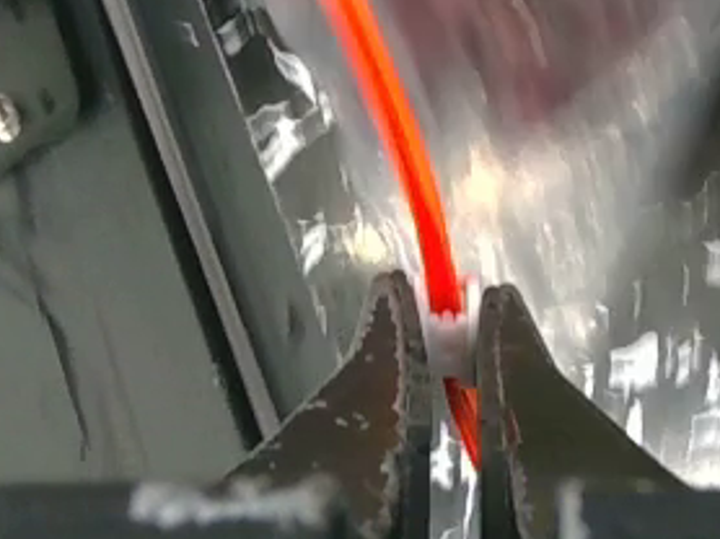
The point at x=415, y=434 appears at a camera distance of 9.2 centimetres.
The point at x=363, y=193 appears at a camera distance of 31.8 centimetres.
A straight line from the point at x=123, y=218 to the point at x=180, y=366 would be 5.7 centimetres long.
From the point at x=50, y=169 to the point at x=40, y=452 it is 10.2 centimetres.
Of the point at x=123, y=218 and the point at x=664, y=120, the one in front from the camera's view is the point at x=664, y=120.
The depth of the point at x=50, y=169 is 38.4 centimetres.
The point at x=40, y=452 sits 38.4 centimetres from the camera.
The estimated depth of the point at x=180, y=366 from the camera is 35.3 centimetres.
